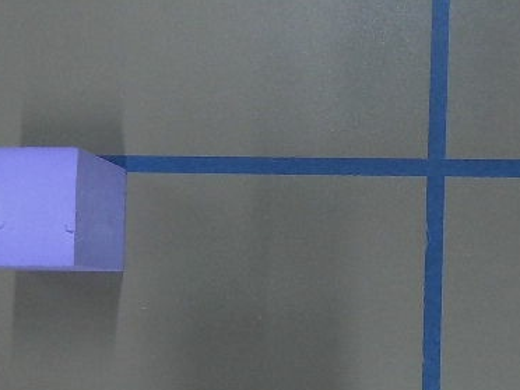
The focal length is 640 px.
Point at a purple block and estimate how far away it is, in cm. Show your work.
Pixel: (38, 208)
Endpoints: (40, 270), (43, 147)
Span in pixels = sqrt((43 - 40)^2 + (270 - 147)^2) = 123 px
Real span: about 6.2 cm
Distance from the camera = focal length * real span / span in pixels = 640 * 6.2 / 123 = 32.3 cm
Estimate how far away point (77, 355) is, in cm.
37.7
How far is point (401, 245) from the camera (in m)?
0.367
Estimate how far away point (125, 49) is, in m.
0.388
